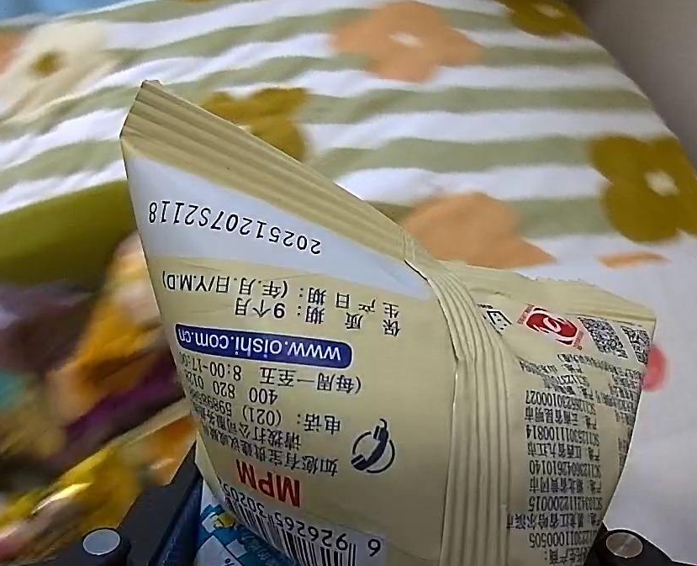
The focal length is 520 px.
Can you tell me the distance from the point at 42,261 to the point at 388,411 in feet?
1.04

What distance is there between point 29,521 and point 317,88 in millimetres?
797

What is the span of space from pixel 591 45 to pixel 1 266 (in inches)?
47.07

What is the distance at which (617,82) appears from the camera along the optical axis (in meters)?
0.93

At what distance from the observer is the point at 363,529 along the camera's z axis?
0.07 m

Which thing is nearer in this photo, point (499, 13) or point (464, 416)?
point (464, 416)

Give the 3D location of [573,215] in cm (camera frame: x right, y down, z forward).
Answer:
(33.1, -10.3, 71.3)

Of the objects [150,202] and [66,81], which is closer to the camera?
[150,202]

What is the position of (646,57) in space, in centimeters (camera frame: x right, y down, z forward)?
(70.6, -55.6, 101.6)

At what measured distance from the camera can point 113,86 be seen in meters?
0.83

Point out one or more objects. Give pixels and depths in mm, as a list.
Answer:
- cream snack bag (390,403): 66 mm

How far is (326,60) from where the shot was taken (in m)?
0.89

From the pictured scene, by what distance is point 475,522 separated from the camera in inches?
2.49

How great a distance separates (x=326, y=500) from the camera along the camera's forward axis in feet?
0.22

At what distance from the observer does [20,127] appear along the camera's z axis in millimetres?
767

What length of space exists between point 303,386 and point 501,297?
0.04 m

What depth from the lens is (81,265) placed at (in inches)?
12.33
